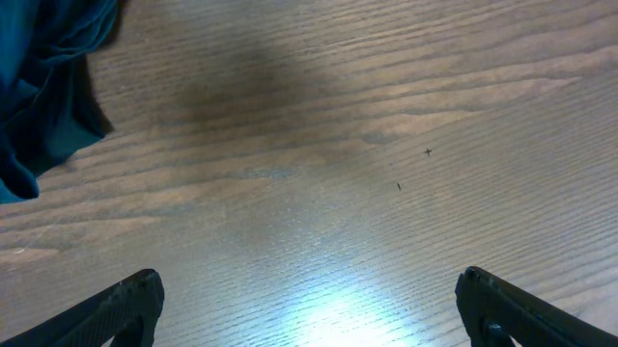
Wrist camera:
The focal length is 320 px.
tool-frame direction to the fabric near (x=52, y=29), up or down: up
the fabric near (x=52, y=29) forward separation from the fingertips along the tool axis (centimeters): 12.6
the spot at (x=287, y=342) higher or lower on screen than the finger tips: lower
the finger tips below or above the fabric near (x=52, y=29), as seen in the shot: below
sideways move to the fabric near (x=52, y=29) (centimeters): 14.9 left
